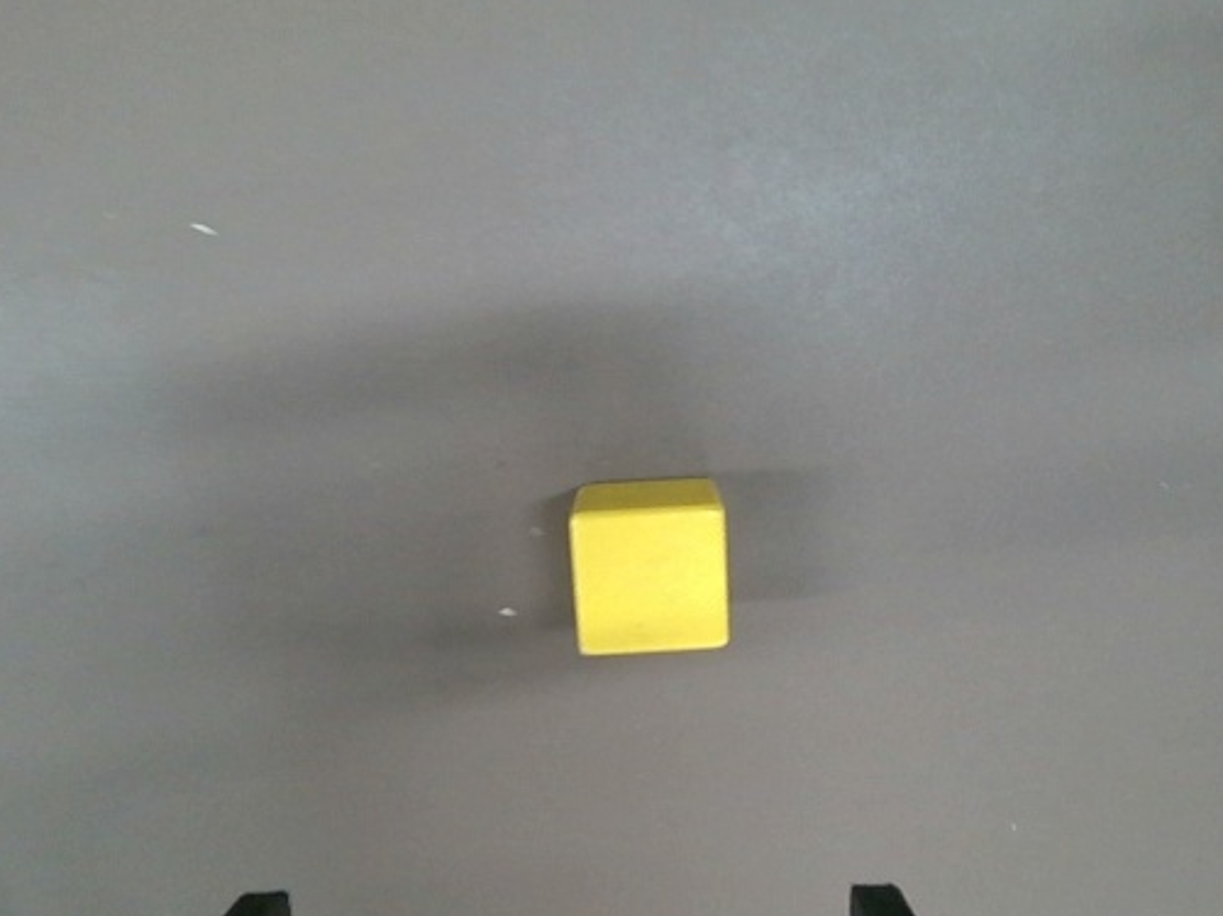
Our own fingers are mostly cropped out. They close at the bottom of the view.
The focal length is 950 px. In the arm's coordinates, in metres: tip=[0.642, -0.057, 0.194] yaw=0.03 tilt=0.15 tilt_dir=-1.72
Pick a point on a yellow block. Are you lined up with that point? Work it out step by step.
Yellow block: at (648, 538)
Where the gripper would land: (610, 621)
Offset right in the picture ≈ 0.013 m
Offset up in the picture ≈ 0.028 m
Picture right, in the arm's axes = (cos(yaw), sin(yaw)) = (cos(0.03), sin(0.03)) = (1.000, 0.030)
Picture up, in the arm's axes = (-sin(yaw), cos(yaw)) = (-0.030, 1.000)
Move = offset right * picture right + offset up * picture up = 0.013 * (1.000, 0.030) + 0.028 * (-0.030, 1.000) = (0.012, 0.028) m
Goal = tip + move = (0.642, -0.057) + (0.012, 0.028) = (0.654, -0.029) m
Length of the move = sqrt(0.012^2 + 0.028^2) = 0.030 m
Lined up (within 0.02 m)? 0.030 >= 0.02, so no
